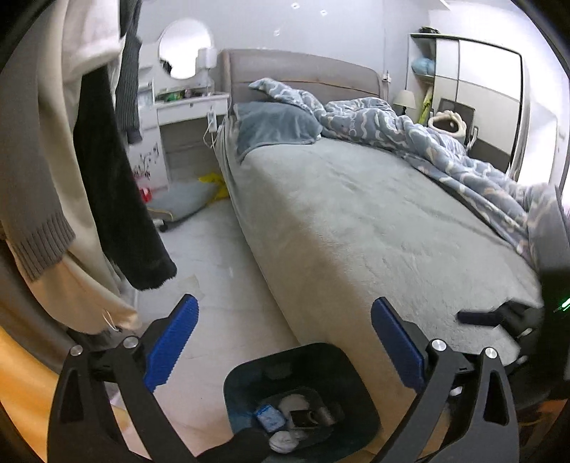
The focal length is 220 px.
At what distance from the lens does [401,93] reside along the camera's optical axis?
180.5 cm

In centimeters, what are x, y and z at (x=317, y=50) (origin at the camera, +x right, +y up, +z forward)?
(31.5, 167.1, 142.3)

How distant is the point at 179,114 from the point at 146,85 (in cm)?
44.5

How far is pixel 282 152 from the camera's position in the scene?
753 millimetres

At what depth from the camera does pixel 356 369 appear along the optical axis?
0.296 meters

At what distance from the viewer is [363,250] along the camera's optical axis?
34.3cm

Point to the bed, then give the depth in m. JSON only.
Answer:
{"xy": [356, 221], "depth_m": 0.405}

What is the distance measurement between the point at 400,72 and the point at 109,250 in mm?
2988

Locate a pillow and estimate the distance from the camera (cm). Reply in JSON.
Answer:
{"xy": [274, 126], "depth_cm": 90.7}

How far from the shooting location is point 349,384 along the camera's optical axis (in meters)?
0.327

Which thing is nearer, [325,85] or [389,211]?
[389,211]

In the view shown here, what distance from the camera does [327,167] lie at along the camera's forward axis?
2.050 ft

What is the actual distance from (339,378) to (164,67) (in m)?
1.960

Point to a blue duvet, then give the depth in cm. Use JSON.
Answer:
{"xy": [410, 132], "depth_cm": 74.3}

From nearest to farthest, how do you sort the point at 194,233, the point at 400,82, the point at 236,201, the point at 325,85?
the point at 236,201
the point at 194,233
the point at 325,85
the point at 400,82

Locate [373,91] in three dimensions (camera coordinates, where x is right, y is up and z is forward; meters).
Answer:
(0.882, 1.412, 1.667)

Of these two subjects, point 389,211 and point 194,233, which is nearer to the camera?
point 389,211

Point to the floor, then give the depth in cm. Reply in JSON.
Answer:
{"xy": [228, 285], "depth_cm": 81.4}

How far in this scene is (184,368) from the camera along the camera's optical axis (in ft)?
1.737

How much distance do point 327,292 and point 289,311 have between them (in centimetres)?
21.6

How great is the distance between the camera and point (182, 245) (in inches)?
39.11
